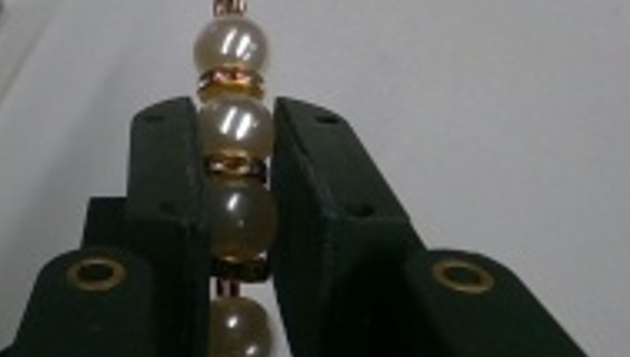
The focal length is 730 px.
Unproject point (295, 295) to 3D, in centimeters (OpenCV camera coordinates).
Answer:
(-0.3, 1.3, 8.6)

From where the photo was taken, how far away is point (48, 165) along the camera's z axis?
0.173 meters

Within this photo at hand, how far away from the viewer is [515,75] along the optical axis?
208 mm

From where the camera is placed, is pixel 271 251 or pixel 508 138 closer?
pixel 271 251

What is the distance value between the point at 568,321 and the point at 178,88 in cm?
11.0

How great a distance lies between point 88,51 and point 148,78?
18mm

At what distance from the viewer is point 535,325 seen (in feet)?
0.226

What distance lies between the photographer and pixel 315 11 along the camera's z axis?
0.662 feet

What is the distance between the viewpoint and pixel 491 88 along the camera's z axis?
20.5 cm

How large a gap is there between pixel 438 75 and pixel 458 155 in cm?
2.3

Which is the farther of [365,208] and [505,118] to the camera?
[505,118]

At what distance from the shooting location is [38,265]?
0.165 metres

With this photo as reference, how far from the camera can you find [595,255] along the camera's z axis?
0.196 meters

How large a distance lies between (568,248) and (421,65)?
58 mm

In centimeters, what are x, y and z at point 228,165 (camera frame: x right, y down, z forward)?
(-1.1, -0.2, 9.5)

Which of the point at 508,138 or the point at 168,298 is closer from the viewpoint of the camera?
the point at 168,298

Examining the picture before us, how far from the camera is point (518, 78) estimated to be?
208 mm

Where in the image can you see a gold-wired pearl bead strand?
(231, 215)
